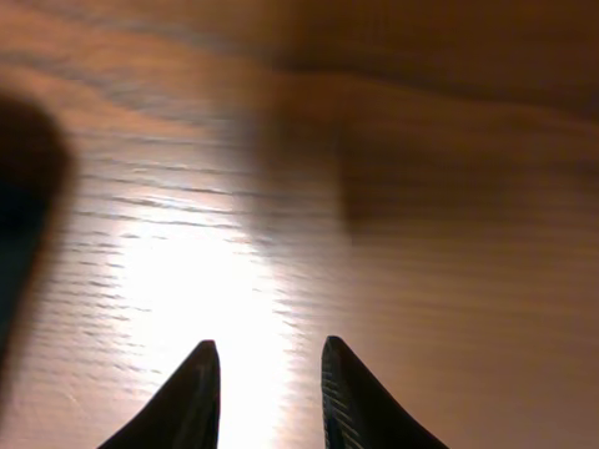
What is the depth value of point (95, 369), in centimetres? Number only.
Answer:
13.5
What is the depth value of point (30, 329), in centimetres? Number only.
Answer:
12.9
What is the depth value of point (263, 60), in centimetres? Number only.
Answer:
10.3
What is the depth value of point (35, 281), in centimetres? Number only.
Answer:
12.3
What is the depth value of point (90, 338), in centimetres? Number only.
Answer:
13.1
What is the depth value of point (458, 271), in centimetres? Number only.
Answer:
12.6
